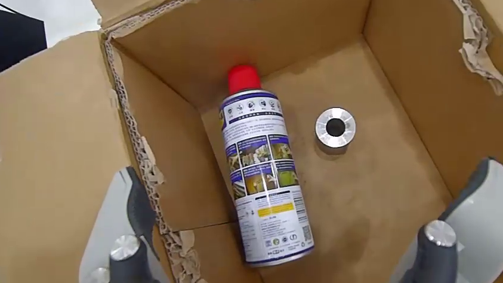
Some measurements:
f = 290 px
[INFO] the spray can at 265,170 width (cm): 5.9
